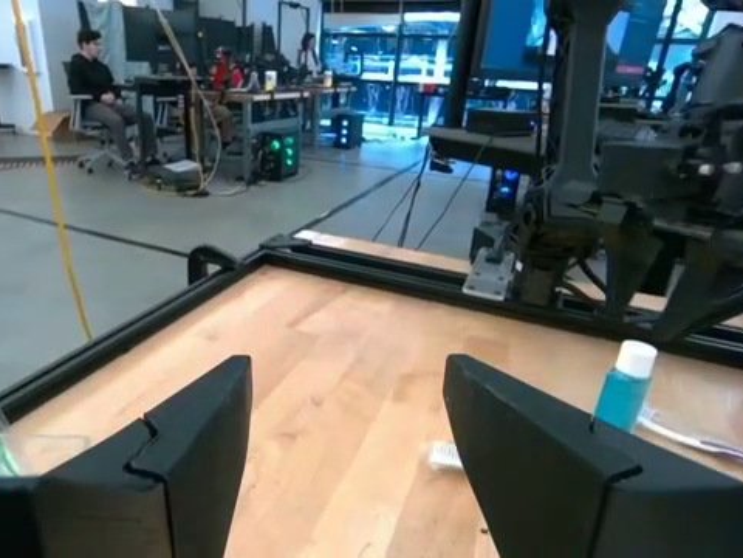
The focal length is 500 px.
Prompt: In the camera's view, which way, right or left, should the small blue white-capped tube at (627,378) be pushed to move it away from the gripper?
Response: right

Prompt: If the gripper's lateral error is its position minus the toothbrush at (709,447)'s, with leftward positive in the camera view, is that error negative or positive?
Response: positive

